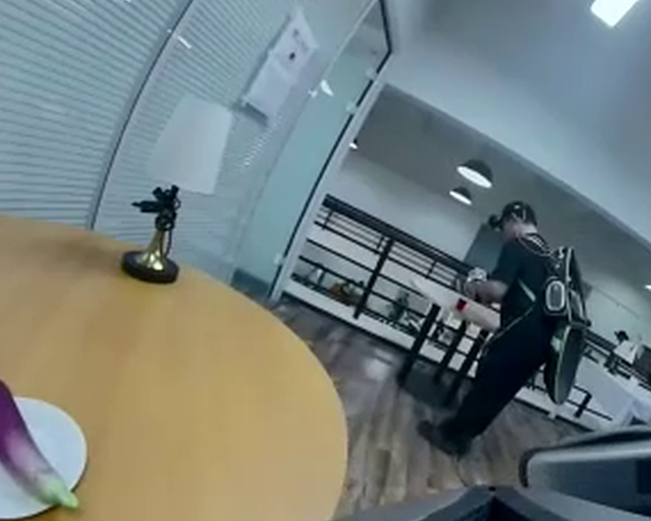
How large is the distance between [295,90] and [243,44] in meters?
0.58

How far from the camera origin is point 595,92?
7.880 ft

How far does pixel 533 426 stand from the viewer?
241.1 cm

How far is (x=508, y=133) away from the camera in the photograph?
8.675 feet

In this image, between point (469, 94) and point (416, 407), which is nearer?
point (416, 407)

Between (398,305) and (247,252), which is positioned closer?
(247,252)

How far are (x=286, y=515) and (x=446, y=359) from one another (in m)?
2.57

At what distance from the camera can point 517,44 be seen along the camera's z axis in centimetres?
259.2

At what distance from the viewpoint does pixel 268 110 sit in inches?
71.90

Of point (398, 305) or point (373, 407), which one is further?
point (398, 305)

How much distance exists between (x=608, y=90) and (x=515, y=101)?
0.92m

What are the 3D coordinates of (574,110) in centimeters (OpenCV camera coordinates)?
(204.3, -146.6, 246.7)

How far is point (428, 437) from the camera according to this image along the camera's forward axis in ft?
6.09

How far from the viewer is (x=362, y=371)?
97.23 inches

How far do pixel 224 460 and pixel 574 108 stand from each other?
3.46 metres

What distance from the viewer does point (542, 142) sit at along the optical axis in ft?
8.41

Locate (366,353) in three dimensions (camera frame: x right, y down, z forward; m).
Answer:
(0.306, 0.752, 2.818)
